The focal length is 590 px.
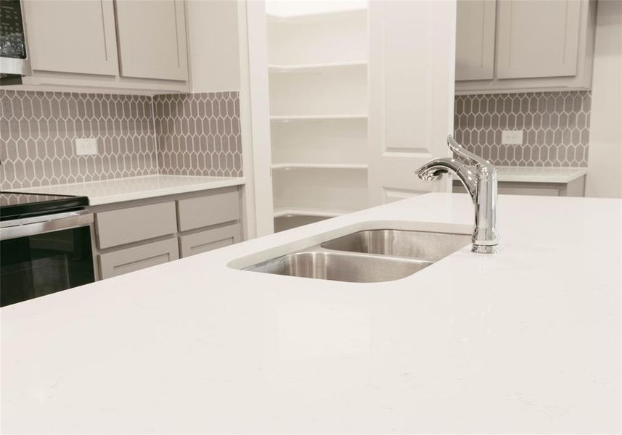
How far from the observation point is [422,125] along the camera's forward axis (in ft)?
10.7

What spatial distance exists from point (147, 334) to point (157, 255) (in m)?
2.15

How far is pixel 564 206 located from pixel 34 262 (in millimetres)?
1997

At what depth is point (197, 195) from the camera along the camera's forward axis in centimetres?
314

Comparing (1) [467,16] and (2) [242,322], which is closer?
(2) [242,322]

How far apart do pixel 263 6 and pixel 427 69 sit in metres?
1.03

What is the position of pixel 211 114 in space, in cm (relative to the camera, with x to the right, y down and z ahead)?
(-59, -61, 353)

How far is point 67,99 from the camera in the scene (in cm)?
321

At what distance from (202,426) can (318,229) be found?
112 cm

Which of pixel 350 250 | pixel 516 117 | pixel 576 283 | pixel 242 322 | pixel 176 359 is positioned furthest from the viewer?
pixel 516 117

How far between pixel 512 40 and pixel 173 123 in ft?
7.02

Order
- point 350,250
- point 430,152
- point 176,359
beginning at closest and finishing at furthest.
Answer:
1. point 176,359
2. point 350,250
3. point 430,152

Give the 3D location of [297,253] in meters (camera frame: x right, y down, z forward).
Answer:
(-0.04, 0.09, 1.53)

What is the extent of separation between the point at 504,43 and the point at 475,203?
261 cm

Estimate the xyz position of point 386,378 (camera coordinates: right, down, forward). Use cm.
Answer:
(9, 19, 69)

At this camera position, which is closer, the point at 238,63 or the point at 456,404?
the point at 456,404

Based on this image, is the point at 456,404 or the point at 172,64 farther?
the point at 172,64

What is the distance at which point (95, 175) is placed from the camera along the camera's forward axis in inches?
133

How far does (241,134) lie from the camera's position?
11.2ft

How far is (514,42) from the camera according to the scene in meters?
3.57

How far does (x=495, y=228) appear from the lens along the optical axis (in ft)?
4.37

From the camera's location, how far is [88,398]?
0.66 m

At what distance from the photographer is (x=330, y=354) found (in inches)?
29.9
